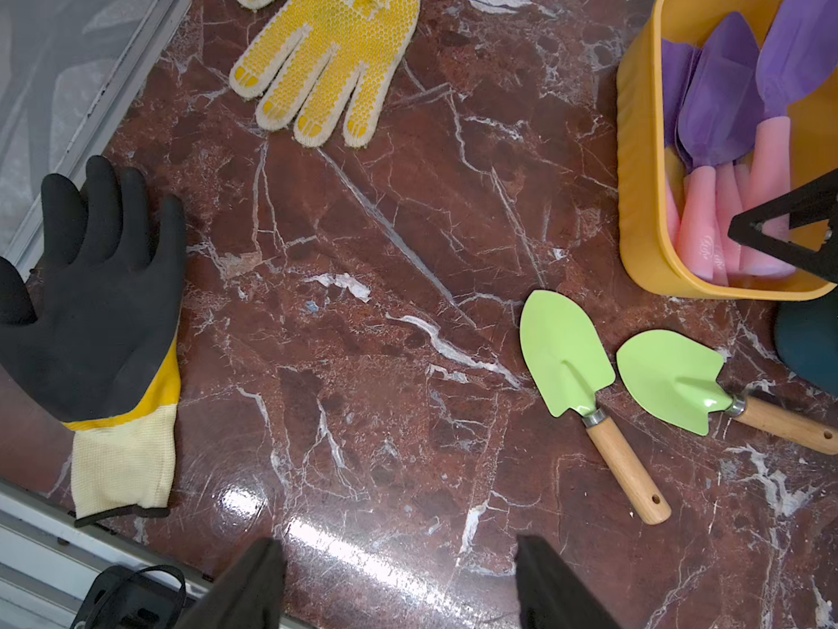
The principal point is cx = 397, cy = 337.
Prompt: The purple shovel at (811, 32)'s position minus the fingertip position, in camera axes x right, y down, z forward, units of inches: what is it?
Response: (11.1, -9.7, 6.5)

Prompt: Locate the yellow dotted glove relative to the gripper fingertips. Express the answer as x, y, z in inches on the camera axes x right, y down, z forward.
Response: (-1.8, -11.4, 9.1)

